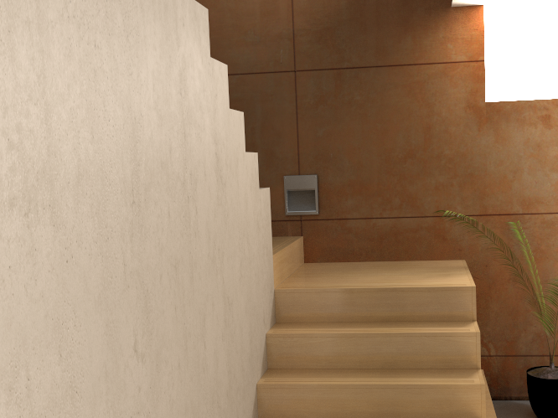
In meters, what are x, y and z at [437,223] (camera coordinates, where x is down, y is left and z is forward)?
(0.09, -1.02, 4.73)

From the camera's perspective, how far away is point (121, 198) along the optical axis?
202 cm

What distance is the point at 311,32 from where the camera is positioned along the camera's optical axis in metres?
4.81

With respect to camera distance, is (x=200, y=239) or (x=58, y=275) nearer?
(x=58, y=275)

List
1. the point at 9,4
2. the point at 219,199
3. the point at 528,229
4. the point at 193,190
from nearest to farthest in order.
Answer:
the point at 9,4 < the point at 193,190 < the point at 219,199 < the point at 528,229

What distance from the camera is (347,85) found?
4785 millimetres

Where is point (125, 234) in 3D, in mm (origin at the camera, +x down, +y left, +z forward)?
(70, 413, 2031)

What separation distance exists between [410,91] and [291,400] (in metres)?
2.22

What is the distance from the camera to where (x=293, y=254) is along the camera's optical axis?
4.54 meters

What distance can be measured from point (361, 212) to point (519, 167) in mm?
1038

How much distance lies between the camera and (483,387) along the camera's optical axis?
10.7 feet

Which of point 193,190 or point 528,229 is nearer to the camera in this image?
point 193,190

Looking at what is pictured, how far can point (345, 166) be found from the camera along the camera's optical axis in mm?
4825

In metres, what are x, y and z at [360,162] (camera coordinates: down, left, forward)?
(-0.30, -0.53, 4.80)

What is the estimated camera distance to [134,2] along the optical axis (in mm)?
2155

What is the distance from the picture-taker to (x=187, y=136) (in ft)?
8.47

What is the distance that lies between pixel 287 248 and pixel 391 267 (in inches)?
26.6

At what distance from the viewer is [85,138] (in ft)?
5.97

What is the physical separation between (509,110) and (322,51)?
4.08ft

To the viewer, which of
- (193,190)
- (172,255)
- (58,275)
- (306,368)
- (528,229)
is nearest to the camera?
(58,275)

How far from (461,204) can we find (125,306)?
3126 millimetres

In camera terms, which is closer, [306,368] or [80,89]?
[80,89]

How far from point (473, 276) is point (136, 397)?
123 inches
